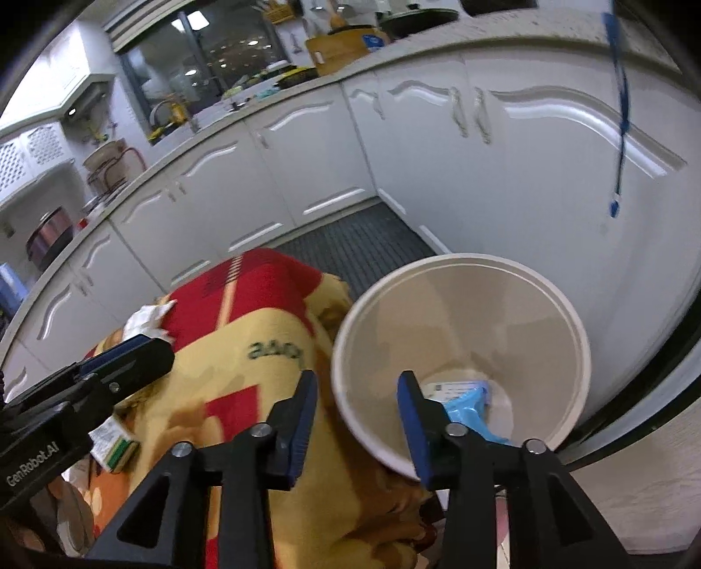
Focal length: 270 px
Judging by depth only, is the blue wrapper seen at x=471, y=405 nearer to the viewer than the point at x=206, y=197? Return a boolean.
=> true
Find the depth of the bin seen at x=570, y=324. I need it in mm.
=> 213 mm.
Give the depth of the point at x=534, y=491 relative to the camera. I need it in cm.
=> I'd say 4.7 cm.
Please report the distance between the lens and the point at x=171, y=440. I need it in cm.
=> Its depth is about 18.0 cm.
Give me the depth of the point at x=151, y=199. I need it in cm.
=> The camera is 97.5 cm from the point at x=151, y=199.
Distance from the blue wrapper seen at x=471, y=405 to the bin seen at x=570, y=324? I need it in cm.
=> About 22.3 cm apart.
